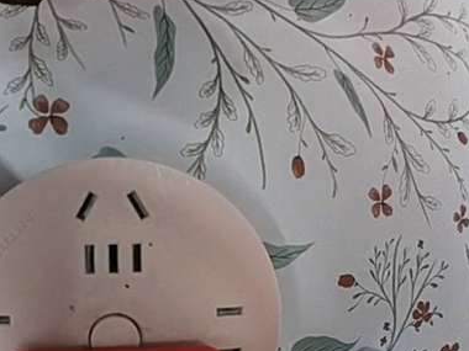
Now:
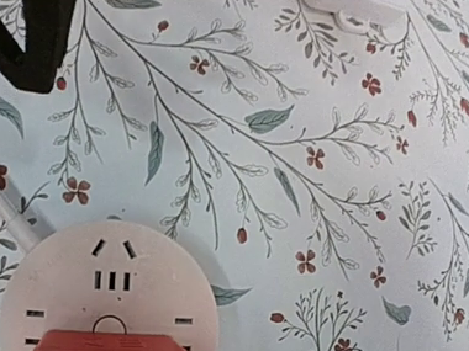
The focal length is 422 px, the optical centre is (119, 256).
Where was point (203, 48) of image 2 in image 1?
out of view
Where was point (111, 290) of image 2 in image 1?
[113, 273]
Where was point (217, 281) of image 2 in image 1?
[268, 236]
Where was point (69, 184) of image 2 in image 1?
[37, 105]
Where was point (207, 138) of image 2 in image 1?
[239, 27]
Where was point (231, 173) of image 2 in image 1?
[277, 76]
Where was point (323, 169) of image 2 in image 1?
[395, 73]
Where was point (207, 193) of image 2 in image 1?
[246, 107]
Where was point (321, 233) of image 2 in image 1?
[398, 161]
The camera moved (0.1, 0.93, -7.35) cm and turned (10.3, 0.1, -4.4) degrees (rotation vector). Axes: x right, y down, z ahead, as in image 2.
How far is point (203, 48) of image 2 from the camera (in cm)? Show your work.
Match in image 1: out of view, so can't triangulate
Depth by eye ~ 22.4 cm
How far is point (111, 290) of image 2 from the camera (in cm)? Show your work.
Match in image 1: (113, 273)
Lens distortion: small
Corrected for the turn = (113, 273) rotated by (-10.3, -0.1, 4.4) degrees = (108, 350)
Shift in y = 350 - 290 = 60 px
Pixels from centre = 350 - 256 = 94 px
Depth = (focal length * move down - pixels from centre * move ahead) / shift = (422 * 0.93 - 94 * (-7.35)) / 60 = (392.46 - (-690.9)) / 60 = 1083.36 / 60 = 18.1 cm
